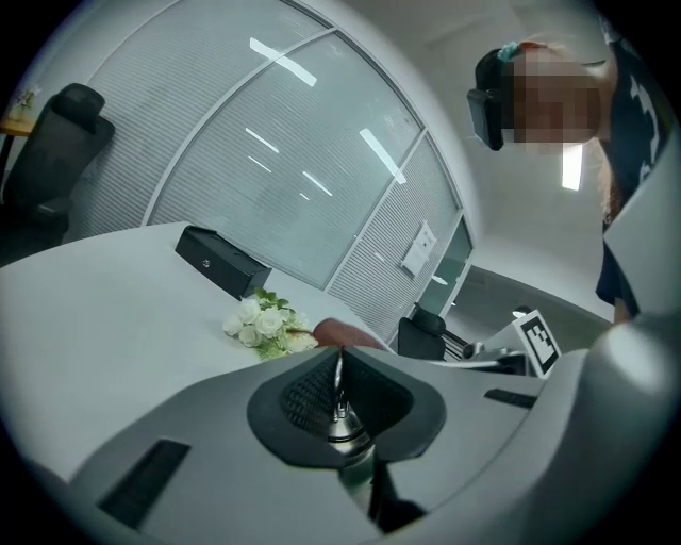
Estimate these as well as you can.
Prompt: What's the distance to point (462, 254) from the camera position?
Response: It's roughly 83.5 inches from the lens.

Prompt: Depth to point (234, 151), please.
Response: Somewhere near 23.6 inches.

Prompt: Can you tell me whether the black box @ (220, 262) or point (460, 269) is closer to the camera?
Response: The black box @ (220, 262) sits closer.

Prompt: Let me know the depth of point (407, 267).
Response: 56.1 inches from the camera.

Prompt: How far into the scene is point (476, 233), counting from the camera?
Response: 83.9 inches.

